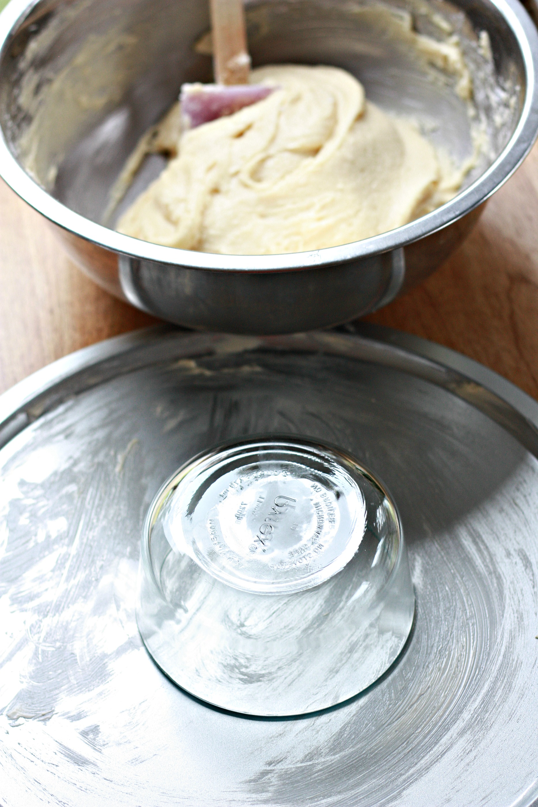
Operator: How far into the scene is the upside down glass bowl near 273,576, counting from the camera, in centimeters?
Robot: 40 cm
Operator: For this image, determine the depth of the surface at 238,482. I need it in centimeters.
Robot: 43 cm
Operator: What's the depth of the pink spatula head near 217,101 in this frame, in centimeters?
Robot: 57 cm
Operator: Judging from the image, how far is the surface at 194,414 from the pink spatula head near 217,101, in centimeters?
Robot: 19 cm
Operator: What's the distance to the pale yellow dough near 292,173 from the camera position, in centimeters?
Robot: 54 cm
Operator: How much distance separates the camera from the surface at 194,414, in centimeters?
Robot: 47 cm
Operator: how far away is the surface at 131,482 from the camera in this shot
I need it in centimeters.
Robot: 46 cm
